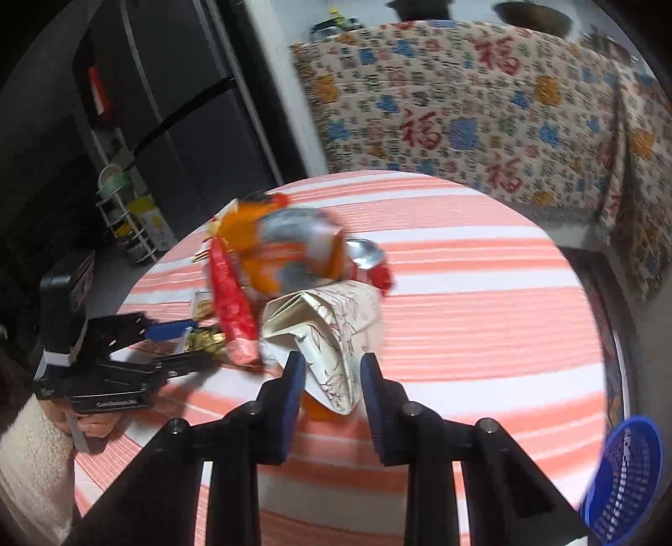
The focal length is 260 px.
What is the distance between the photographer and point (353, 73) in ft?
1.703

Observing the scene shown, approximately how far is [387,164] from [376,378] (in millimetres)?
733

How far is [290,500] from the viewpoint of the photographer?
0.112 m

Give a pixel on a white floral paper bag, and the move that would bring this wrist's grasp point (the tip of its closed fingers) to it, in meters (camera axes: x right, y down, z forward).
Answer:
[332, 336], offset (0.000, -0.012, -0.004)

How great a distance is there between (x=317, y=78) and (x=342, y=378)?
2.524ft

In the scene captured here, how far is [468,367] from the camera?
14.6 cm

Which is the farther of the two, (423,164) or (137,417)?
(423,164)

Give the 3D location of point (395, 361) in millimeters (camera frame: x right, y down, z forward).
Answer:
(43, 51, 165)

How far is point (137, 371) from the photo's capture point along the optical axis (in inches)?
5.57

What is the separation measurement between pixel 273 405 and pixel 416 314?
13.7 cm

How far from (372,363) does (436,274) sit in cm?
13.3

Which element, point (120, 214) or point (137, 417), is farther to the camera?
point (120, 214)

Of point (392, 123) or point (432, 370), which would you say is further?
point (392, 123)

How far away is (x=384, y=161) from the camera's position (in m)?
0.691

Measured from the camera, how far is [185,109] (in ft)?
2.298

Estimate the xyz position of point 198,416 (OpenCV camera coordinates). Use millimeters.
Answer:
(-103, 102, 165)

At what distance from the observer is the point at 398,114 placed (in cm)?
56.9

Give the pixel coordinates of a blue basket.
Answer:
(626, 475)

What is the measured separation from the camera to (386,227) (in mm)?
284
